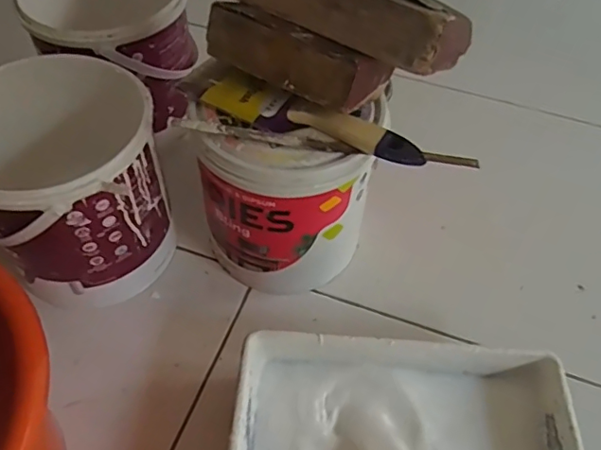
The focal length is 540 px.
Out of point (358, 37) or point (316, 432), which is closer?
point (358, 37)

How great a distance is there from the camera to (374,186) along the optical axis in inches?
26.41

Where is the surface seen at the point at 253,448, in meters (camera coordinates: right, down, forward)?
(-0.040, 0.191, 0.462)

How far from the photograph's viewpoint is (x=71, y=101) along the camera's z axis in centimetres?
58.5

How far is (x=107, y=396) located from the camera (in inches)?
20.58

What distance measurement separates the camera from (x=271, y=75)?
17.23 inches

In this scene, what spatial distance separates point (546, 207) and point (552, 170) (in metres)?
0.070

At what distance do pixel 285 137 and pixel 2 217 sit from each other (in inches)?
9.53

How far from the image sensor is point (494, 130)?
0.751 meters

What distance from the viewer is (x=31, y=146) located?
57.4 cm

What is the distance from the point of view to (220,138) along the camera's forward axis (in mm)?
459

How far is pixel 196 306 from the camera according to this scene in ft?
1.903

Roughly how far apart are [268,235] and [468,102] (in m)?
0.429

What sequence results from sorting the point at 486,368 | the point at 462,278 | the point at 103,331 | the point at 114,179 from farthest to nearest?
1. the point at 462,278
2. the point at 103,331
3. the point at 486,368
4. the point at 114,179

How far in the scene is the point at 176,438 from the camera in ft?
1.641

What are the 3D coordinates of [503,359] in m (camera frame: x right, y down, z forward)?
(0.184, 0.122, 0.492)

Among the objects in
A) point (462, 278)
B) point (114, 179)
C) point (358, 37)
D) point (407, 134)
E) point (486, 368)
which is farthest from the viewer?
point (407, 134)

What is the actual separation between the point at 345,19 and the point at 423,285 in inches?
12.84

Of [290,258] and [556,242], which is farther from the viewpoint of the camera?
[556,242]

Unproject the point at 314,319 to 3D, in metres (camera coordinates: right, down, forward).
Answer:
(0.015, 0.100, 0.578)

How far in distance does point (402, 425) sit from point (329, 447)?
0.069 metres

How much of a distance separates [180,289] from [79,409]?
0.499 ft

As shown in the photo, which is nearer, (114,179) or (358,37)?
(358,37)
